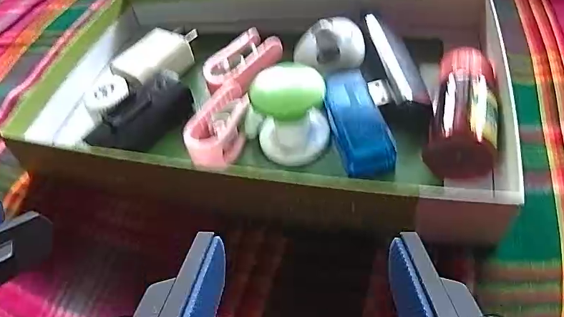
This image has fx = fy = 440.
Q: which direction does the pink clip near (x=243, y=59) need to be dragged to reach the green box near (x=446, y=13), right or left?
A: right
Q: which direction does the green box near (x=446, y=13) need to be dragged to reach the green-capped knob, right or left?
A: left
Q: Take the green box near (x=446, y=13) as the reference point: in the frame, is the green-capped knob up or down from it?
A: down
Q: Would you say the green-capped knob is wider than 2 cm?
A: Yes.
